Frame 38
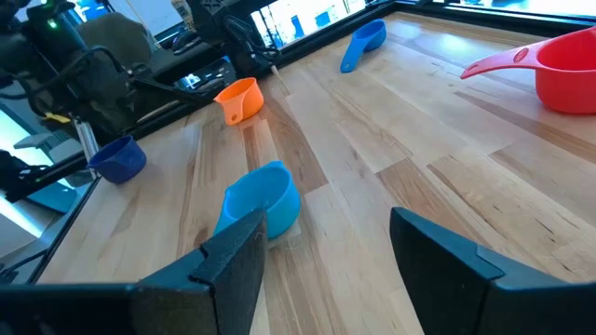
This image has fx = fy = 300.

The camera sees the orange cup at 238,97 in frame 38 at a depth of nineteen inches.
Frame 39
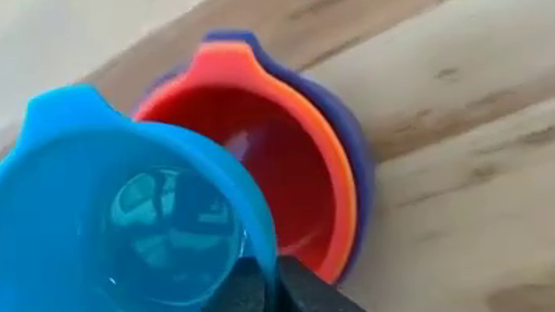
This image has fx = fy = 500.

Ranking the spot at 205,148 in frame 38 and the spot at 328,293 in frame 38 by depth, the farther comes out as the spot at 205,148 in frame 38.
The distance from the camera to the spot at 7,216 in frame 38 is sixty-eight inches.
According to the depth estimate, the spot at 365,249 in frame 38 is nine inches from the camera.
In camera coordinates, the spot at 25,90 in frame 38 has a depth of seventeen inches.
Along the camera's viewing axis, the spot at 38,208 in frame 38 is seventy-four inches out.
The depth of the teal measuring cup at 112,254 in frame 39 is five inches.
